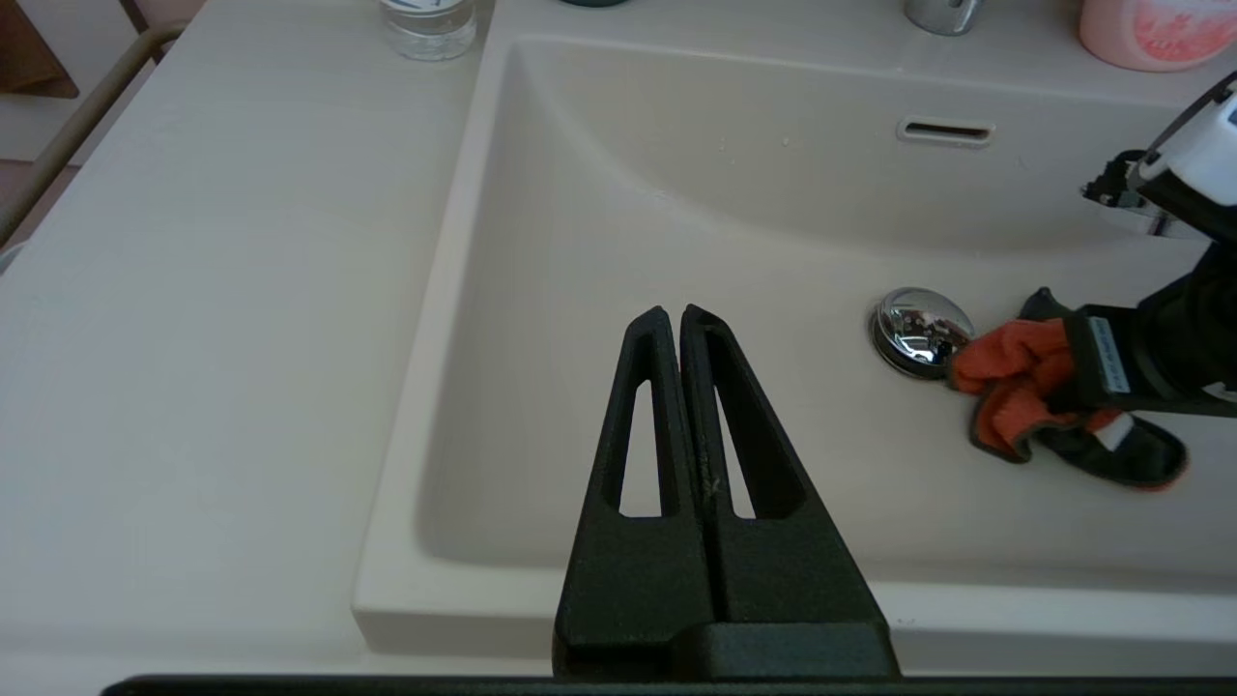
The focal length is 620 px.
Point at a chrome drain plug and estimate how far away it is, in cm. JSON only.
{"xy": [919, 324], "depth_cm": 42.7}
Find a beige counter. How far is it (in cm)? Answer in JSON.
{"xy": [242, 291], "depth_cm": 32.7}
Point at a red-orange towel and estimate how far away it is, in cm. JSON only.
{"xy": [1016, 371], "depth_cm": 38.4}
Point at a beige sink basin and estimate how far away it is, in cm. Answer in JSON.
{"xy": [676, 222], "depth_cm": 45.2}
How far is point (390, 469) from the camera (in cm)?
21.7
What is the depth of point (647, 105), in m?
0.408
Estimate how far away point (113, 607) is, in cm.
24.5
